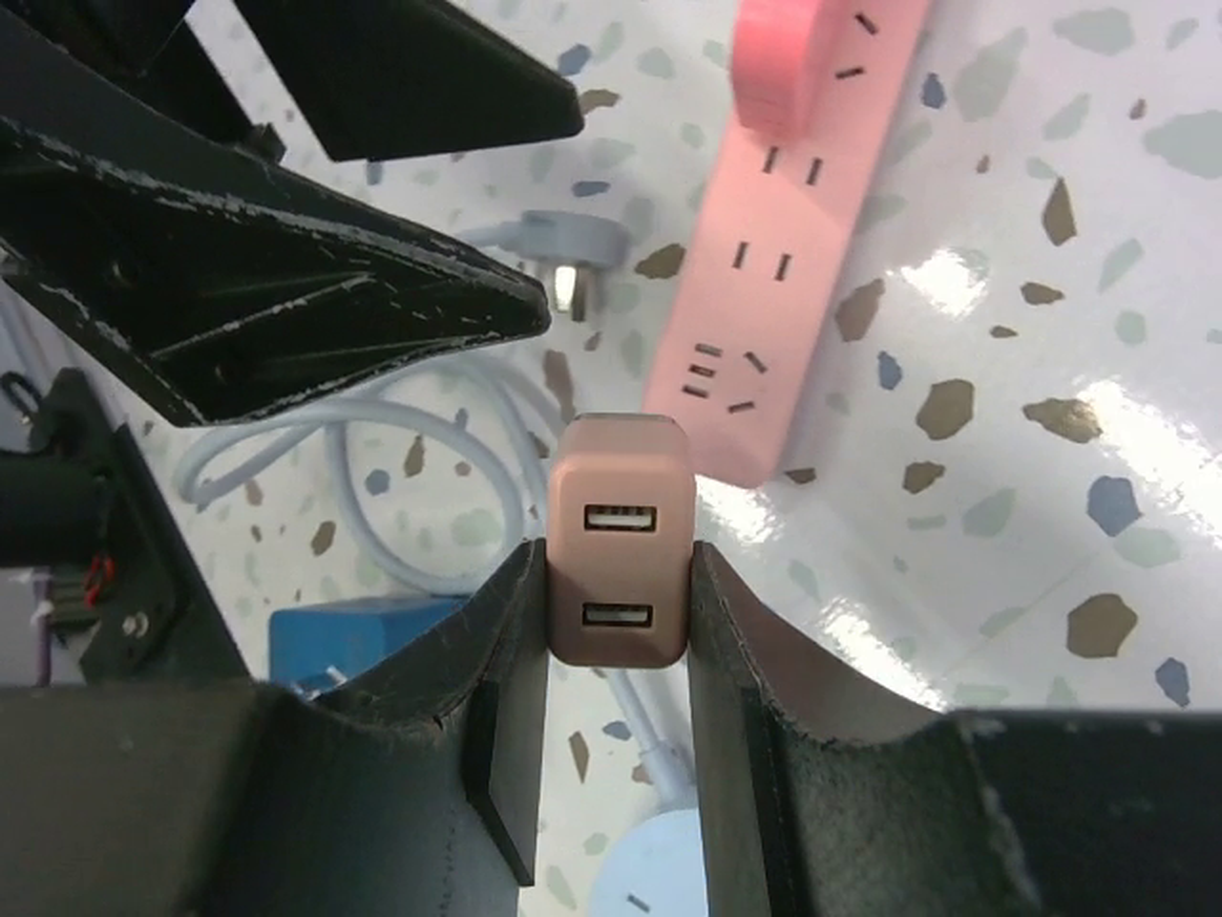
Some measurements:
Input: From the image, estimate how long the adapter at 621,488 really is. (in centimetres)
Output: I make the adapter at 621,488 about 4.7 centimetres.
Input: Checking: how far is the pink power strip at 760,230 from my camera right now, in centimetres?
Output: 21.6 centimetres.
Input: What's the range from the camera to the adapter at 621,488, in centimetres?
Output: Its depth is about 12.7 centimetres.
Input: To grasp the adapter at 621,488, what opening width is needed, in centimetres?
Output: Around 2.5 centimetres across.
